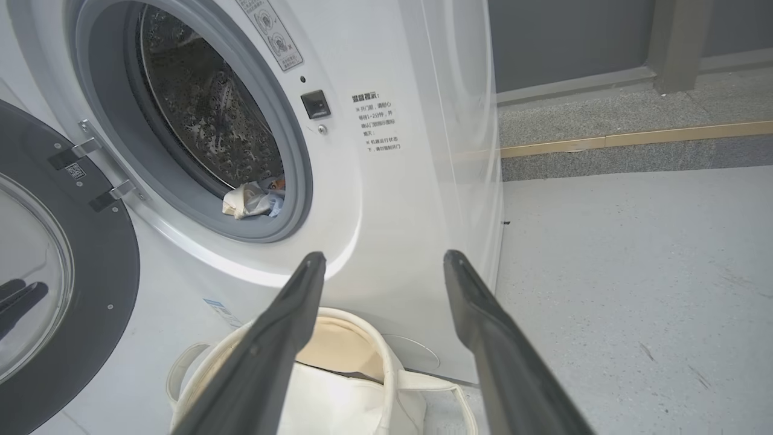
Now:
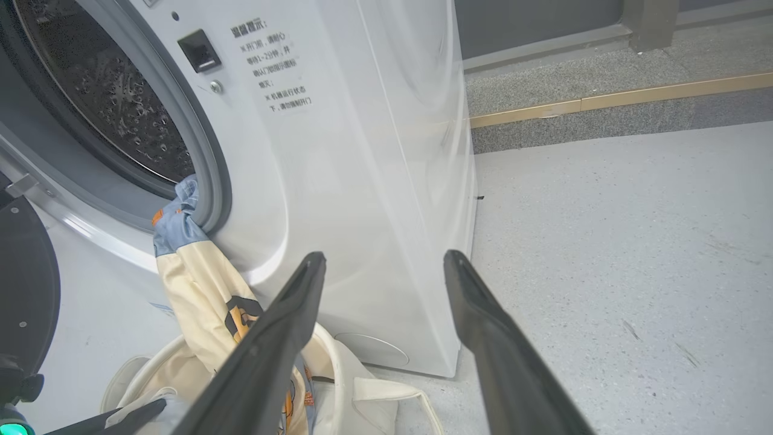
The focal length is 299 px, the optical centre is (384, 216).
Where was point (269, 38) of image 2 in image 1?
[379, 105]
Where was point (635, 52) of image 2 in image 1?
[659, 94]
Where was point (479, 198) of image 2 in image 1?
[506, 223]
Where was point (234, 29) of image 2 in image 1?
[354, 96]
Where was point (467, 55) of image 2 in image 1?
[499, 91]
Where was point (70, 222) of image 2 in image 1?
[155, 224]
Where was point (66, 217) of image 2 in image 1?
[152, 219]
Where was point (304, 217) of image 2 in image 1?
[373, 230]
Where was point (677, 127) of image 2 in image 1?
[699, 165]
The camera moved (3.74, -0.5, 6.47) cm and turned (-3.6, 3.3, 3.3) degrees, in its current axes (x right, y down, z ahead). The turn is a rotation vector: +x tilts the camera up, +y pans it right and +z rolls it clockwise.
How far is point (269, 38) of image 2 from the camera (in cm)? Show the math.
In image 1: (379, 105)
Lens distortion: small
With the camera's turn undone = (379, 105) rotated by (3.6, -3.3, -3.3) degrees = (354, 84)
Shift in x = 354 - 269 = 85 px
Pixels from centre = 354 - 384 = -30 px
Depth = (focal length · move right - pixels from centre · move ahead) / shift = (299 · 3.74 - (-30) · 6.47) / 85 = (1118.26 - (-194.1)) / 85 = 1312.36 / 85 = 15.4 cm
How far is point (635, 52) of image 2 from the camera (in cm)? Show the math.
In image 1: (659, 94)
Lens distortion: too large to triangulate
Estimated depth ≈ 79.4 cm
